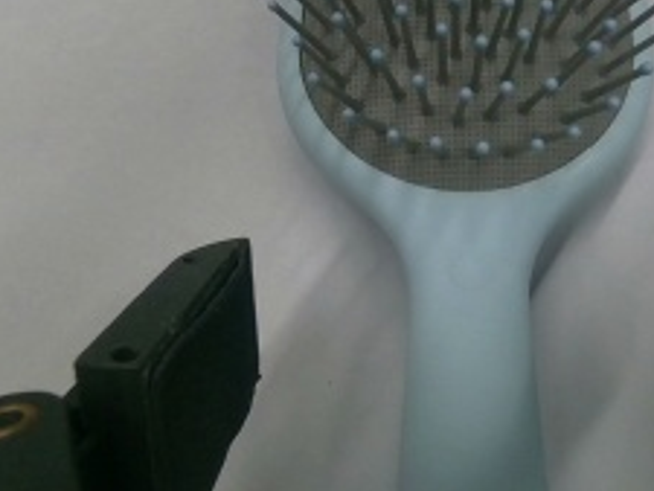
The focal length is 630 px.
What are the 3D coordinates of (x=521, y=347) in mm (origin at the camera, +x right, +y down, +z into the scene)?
(28, 15, 88)

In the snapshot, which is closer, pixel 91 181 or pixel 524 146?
pixel 524 146

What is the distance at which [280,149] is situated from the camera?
134 mm

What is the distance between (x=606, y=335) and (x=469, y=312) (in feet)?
0.140

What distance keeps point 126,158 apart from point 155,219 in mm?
15

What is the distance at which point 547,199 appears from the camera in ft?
0.304

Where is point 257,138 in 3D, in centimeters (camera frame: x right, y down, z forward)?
(-1.4, -2.3, 13.6)

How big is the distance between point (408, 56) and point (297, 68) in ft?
0.059

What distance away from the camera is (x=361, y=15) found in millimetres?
99

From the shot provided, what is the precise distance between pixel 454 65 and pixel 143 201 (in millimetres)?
72

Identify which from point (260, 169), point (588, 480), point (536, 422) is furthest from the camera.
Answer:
point (260, 169)

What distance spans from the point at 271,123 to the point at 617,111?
71mm

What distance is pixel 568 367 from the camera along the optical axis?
0.115m

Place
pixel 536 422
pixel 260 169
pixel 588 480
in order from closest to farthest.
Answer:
pixel 536 422 → pixel 588 480 → pixel 260 169

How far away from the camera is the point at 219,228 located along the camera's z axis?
13.2cm

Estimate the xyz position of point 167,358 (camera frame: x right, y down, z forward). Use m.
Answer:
(-0.017, 0.012, 0.069)

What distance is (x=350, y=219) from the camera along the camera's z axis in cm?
12.8

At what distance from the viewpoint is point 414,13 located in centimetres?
9.6

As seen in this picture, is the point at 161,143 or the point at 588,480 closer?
the point at 588,480

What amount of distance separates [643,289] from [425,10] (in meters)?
0.068

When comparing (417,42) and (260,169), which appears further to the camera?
(260,169)

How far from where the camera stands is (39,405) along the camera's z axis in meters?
0.069

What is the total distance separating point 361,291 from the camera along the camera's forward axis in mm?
124
